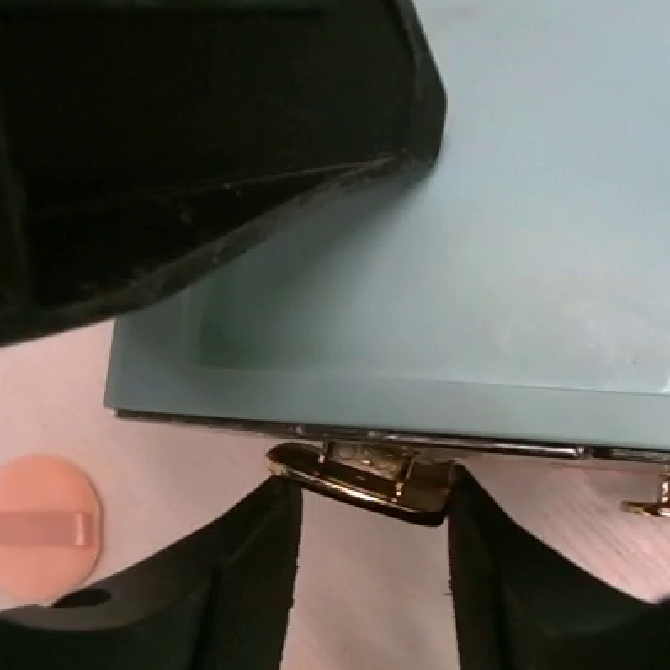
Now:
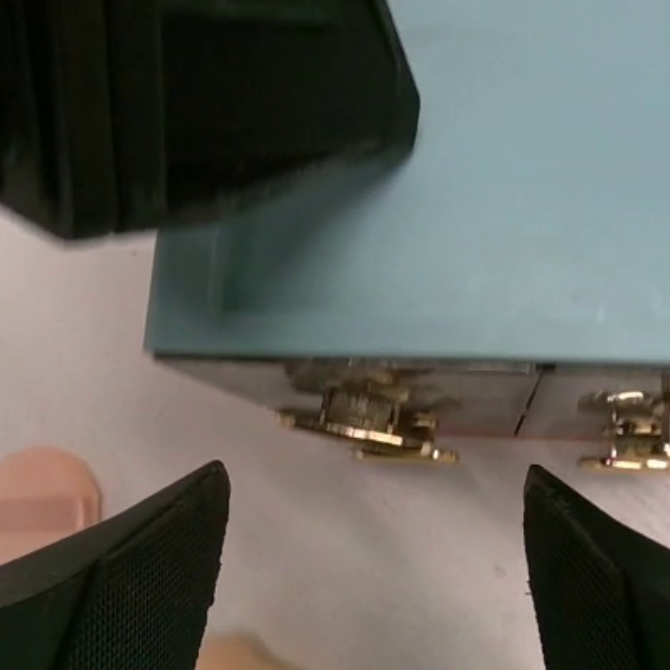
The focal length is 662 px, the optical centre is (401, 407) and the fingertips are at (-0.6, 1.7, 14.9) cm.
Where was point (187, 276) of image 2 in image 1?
[154, 324]
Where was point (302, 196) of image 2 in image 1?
[287, 233]
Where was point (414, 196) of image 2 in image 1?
[439, 220]
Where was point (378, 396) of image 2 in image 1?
[388, 448]
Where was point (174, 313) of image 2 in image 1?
[139, 369]
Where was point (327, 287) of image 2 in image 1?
[326, 337]
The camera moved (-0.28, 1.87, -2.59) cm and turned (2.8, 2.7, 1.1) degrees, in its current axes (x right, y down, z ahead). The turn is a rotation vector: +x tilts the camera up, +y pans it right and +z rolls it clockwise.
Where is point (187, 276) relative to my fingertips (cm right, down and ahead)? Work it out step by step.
Same point in image 1: (154, 324)
Lens distortion: small
Without the rotation = (154, 324) rotated by (-2.8, -2.7, -1.1) degrees = (118, 361)
Parallax in y = 361 - 276 = 85 px
Pixels from centre = 361 - 407 = -46 px
Depth = (focal length * move down - pixels from centre * move ahead) / parallax = (662 * 1.87 - (-46) * (-2.59)) / 85 = (1237.94 - 119.14) / 85 = 1118.8 / 85 = 13.2 cm
Right of the camera = (x - centre x) * depth / focal length = (187 - 401) * 13.2 / 662 = -4.3 cm
Down from the camera = (y - centre y) * depth / focal length = (276 - 407) * 13.2 / 662 = -2.6 cm
From the fingertips = (right, down, depth) - fingertips = (-4.3, -2.6, 13.2) - (-0.6, 1.7, 14.9) = (-3.7, -4.3, -1.7) cm
Between the fingers? no
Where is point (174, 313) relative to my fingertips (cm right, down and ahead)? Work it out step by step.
Same point in image 1: (139, 369)
Lens distortion: small
Without the rotation = (139, 369) rotated by (-2.8, -2.7, -1.1) degrees = (102, 406)
Parallax in y = 406 - 313 = 93 px
Pixels from centre = 406 - 407 = -1 px
Depth = (focal length * move down - pixels from centre * move ahead) / parallax = (662 * 1.87 - (-1) * (-2.59)) / 93 = (1237.94 - 2.59) / 93 = 1235.35 / 93 = 13.3 cm
Right of the camera = (x - centre x) * depth / focal length = (174 - 401) * 13.3 / 662 = -4.6 cm
Down from the camera = (y - centre y) * depth / focal length = (313 - 407) * 13.3 / 662 = -1.9 cm
From the fingertips = (right, down, depth) - fingertips = (-4.6, -1.9, 13.3) - (-0.6, 1.7, 14.9) = (-4.0, -3.6, -1.6) cm
Between the fingers? no
